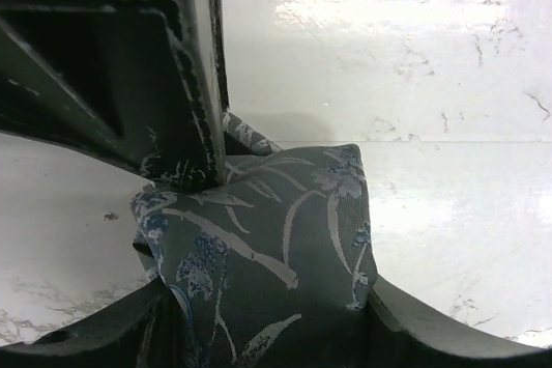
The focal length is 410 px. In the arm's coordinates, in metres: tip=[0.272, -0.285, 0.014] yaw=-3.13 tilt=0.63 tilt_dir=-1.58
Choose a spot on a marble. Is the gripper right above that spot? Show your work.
Marble: at (453, 66)
Going straight down, the gripper lands at: (269, 259)
Offset right in the image ~ 0.065 m
Offset up in the image ~ 0.068 m
Image right, in the arm's axes = (cos(yaw), sin(yaw)) = (cos(-3.13), sin(-3.13)) = (-1.000, -0.012)
Image up, in the arm's axes = (-sin(yaw), cos(yaw)) = (0.012, -1.000)
Move = offset right * image right + offset up * image up = 0.065 * (-1.000, -0.012) + 0.068 * (0.012, -1.000) = (-0.064, -0.069) m
Goal = tip + move = (0.272, -0.285) + (-0.064, -0.069) = (0.208, -0.354) m
Length of the move = sqrt((-0.064)**2 + (-0.069)**2) = 0.094 m
Lined up (within 0.02 m)? 0.094 >= 0.02, so no
